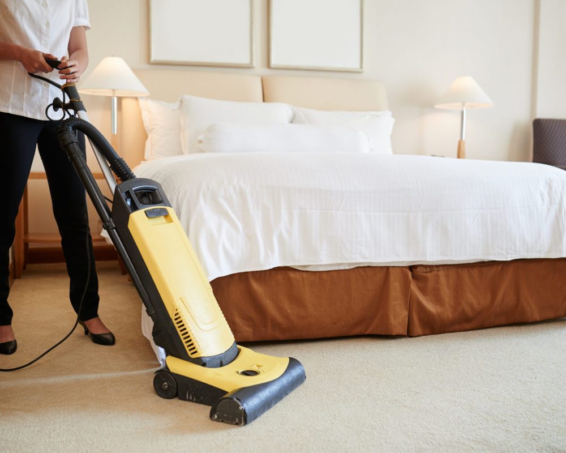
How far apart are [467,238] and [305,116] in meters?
1.73

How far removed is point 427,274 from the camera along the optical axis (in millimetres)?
2051

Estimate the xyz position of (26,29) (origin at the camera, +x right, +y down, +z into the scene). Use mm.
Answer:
(-806, -617, 1807)

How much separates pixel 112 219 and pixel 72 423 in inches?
19.7

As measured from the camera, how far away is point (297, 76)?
153 inches

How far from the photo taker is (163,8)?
12.2 feet

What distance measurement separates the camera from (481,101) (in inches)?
153

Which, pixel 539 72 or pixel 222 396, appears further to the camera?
pixel 539 72

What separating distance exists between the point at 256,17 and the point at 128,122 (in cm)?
113

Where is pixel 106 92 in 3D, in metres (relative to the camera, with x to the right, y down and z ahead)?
(-1.05, -0.80, 3.44)

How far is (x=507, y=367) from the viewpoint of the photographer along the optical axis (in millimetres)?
1751

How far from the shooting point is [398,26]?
4.17 m

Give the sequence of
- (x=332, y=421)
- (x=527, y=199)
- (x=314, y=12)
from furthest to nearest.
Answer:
(x=314, y=12)
(x=527, y=199)
(x=332, y=421)

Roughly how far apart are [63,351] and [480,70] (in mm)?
3680

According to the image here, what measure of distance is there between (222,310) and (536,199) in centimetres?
121

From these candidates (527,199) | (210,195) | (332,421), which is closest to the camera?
(332,421)

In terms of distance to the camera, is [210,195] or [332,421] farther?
[210,195]

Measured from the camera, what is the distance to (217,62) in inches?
151

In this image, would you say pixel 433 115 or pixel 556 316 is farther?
pixel 433 115

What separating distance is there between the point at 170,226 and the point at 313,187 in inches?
21.7

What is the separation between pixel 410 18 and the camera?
419cm

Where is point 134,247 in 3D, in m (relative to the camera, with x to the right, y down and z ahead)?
(-0.37, 0.05, 1.45)

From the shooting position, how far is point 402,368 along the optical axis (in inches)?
68.4
